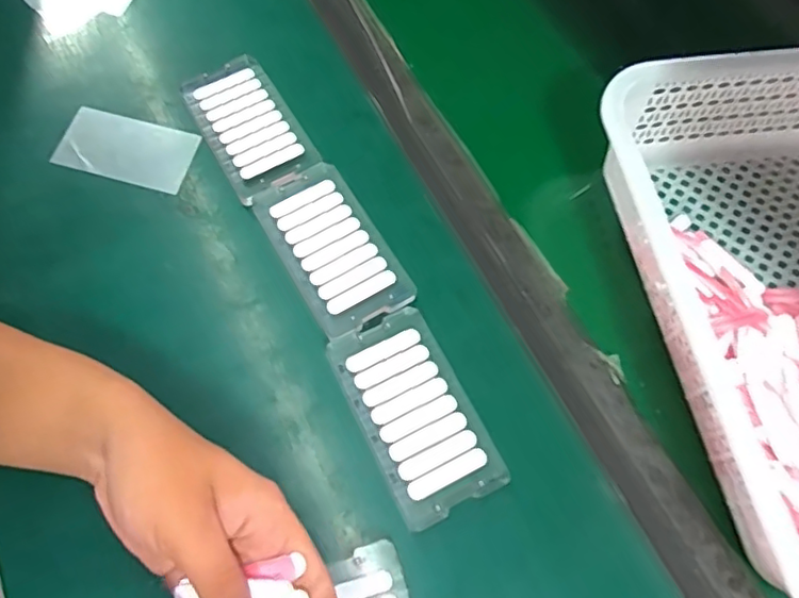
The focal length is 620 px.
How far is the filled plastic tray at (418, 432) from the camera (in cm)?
39.2
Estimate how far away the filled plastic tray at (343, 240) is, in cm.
44.2
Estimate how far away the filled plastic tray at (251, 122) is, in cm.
48.4
